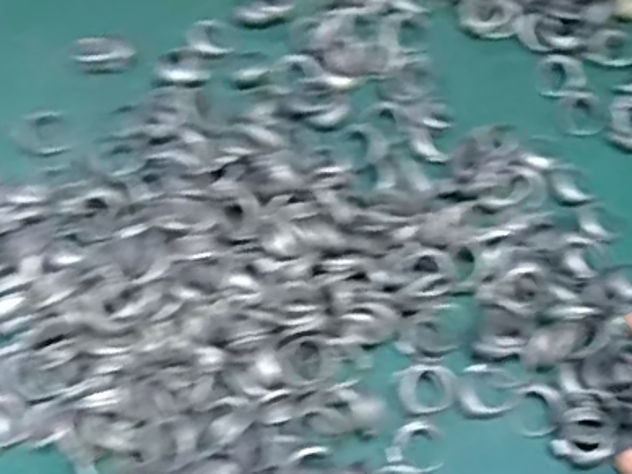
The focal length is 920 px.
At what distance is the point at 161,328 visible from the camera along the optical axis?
0.399 metres

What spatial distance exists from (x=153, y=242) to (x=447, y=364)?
0.462ft

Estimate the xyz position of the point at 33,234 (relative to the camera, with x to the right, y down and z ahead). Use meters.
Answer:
(-0.127, 0.000, 0.425)

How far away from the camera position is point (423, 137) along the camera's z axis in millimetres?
455

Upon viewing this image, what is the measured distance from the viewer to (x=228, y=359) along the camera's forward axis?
39.2 cm

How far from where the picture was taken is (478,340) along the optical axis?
15.71 inches

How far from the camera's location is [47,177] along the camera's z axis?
449 millimetres

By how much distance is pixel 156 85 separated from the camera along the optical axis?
0.479 metres

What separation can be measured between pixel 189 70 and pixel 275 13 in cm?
6.0

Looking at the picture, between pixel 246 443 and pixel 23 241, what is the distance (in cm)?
14.1

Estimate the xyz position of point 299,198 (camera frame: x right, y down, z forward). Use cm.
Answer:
(-0.7, -1.7, 42.6)

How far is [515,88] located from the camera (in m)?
0.480

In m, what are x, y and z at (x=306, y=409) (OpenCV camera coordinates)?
(-0.004, 0.073, 0.382)

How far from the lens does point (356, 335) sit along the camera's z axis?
39.7 cm

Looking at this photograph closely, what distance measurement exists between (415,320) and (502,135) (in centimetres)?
11.2

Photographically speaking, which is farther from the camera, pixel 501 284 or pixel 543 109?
pixel 543 109

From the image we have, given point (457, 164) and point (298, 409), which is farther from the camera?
point (457, 164)

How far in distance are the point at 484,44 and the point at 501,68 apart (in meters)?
0.017

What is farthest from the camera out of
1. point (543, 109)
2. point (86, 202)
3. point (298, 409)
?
point (543, 109)

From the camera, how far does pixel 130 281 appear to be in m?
0.398

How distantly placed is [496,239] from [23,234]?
0.215 meters

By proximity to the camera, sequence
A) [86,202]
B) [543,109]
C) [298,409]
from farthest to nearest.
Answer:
[543,109]
[86,202]
[298,409]
